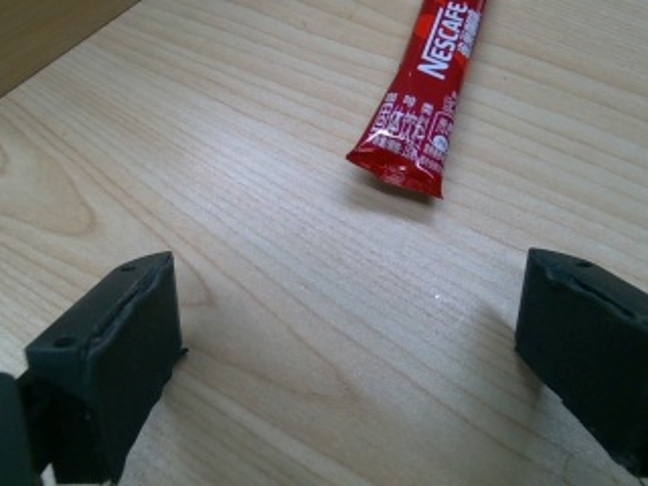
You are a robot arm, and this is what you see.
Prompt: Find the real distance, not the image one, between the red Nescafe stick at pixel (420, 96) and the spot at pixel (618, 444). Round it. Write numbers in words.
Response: nine centimetres

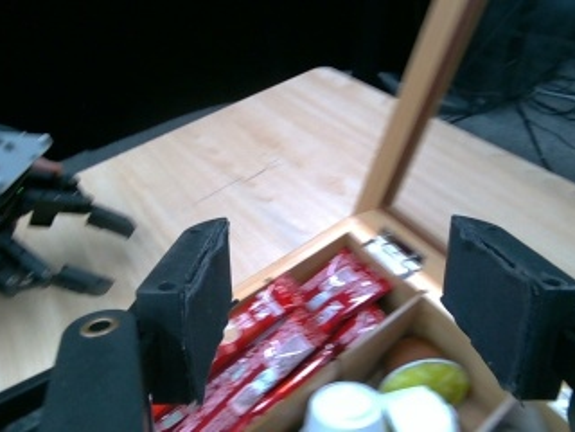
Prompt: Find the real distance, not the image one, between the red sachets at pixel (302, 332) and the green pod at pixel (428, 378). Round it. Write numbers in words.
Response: eight centimetres

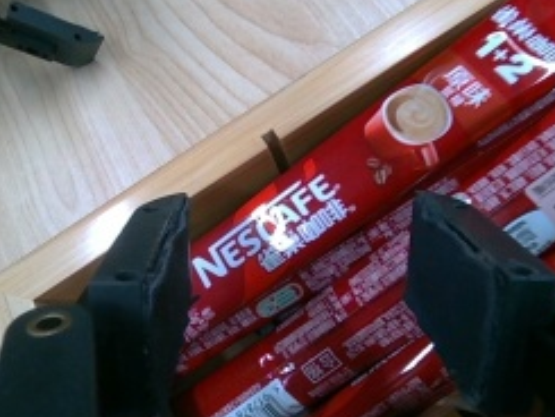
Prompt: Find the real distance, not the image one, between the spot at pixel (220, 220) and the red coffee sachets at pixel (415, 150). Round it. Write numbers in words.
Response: five centimetres

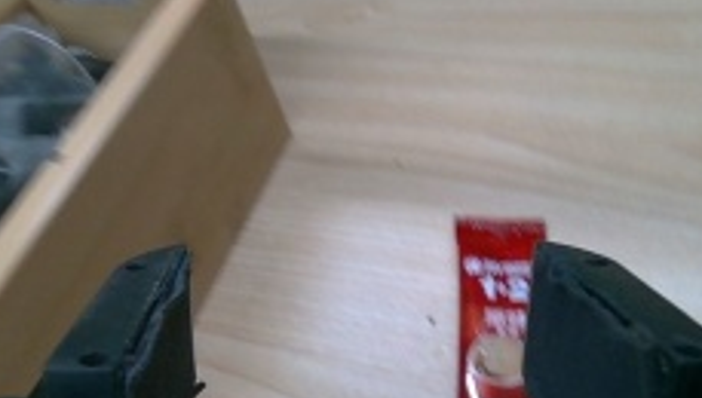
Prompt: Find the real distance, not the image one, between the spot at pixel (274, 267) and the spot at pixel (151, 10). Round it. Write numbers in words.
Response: nine centimetres

